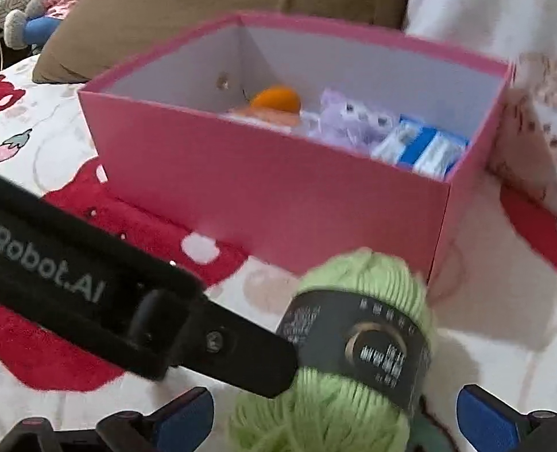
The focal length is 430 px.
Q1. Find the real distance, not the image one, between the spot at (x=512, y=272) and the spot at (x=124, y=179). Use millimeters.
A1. 302 mm

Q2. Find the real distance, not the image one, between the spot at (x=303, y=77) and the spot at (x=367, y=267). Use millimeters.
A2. 281 mm

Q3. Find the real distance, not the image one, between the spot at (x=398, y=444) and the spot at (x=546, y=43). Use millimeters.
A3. 325 mm

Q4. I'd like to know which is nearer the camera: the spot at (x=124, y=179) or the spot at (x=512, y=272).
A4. the spot at (x=512, y=272)

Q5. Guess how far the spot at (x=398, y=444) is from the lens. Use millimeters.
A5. 148 mm

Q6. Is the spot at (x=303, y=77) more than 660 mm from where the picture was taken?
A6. no

